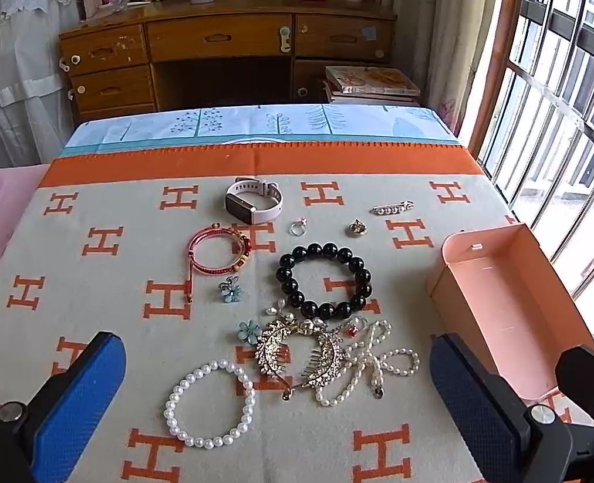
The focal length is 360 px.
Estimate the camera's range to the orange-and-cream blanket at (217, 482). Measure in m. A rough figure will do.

I'd estimate 0.22 m.

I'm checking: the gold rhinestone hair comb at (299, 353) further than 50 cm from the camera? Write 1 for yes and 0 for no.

0

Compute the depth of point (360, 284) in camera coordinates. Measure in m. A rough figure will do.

Roughly 0.34 m from the viewpoint.

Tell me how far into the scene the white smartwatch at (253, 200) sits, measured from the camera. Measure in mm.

Estimated at 424 mm.

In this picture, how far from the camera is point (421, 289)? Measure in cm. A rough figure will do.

Its depth is about 35 cm.

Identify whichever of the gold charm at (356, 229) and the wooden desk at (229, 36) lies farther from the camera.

Farther: the wooden desk

